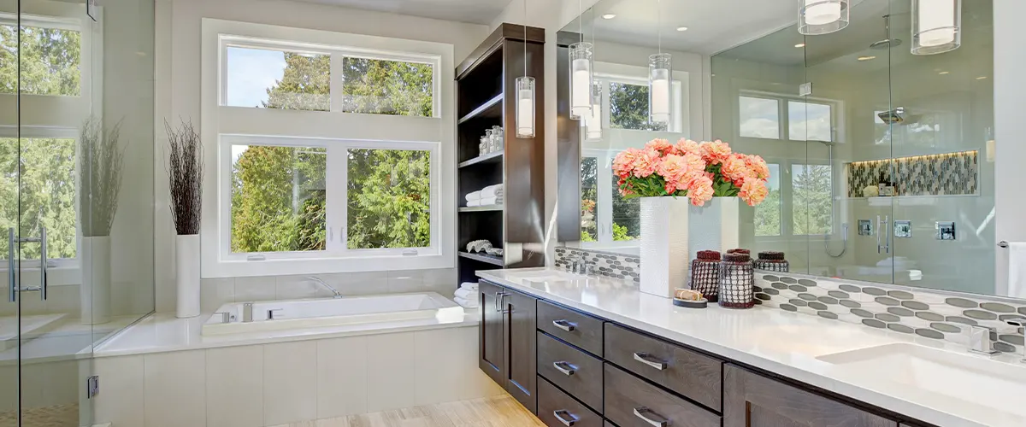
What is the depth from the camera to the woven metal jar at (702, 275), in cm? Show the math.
Opposite edges: (712, 250), (708, 301)
Physical size parallel to the image plane ≈ 18.2 cm
Apparent size = √((712 - 708)² + (301 - 250)²) = 51 px
Focal length ≈ 540 px
Distance = focal length · physical size / apparent size = 540 · 18.2 / 51 = 192.7 cm
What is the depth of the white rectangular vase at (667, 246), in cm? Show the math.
Opposite edges: (664, 196), (664, 297)
Physical size parallel to the image plane ≈ 38.2 cm
Apparent size = 297 - 196 = 101 px
Distance = focal length · physical size / apparent size = 540 · 38.2 / 101 = 204.2 cm
